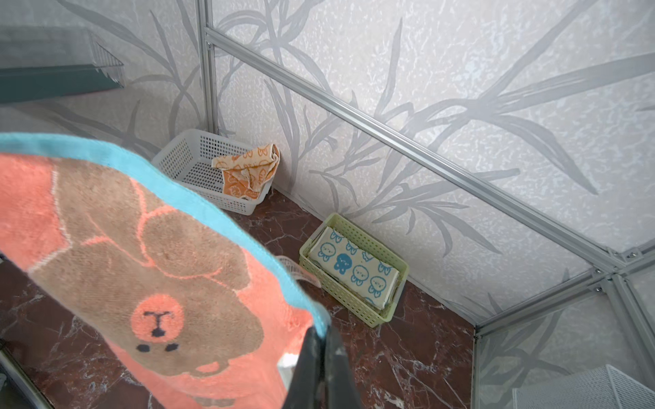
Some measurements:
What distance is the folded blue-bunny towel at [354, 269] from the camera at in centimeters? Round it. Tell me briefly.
I'd say 70 centimeters.
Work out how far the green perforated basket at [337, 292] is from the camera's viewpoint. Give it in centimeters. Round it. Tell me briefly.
65 centimeters from the camera.
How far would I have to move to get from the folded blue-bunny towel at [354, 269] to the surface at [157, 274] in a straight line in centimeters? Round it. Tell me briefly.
The distance is about 61 centimeters.
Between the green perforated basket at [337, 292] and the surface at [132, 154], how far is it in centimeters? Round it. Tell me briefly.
Close to 61 centimeters.
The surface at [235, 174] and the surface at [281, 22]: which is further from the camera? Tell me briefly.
The surface at [235, 174] is farther.
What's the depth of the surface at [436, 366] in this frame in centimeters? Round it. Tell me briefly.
The depth is 63 centimeters.
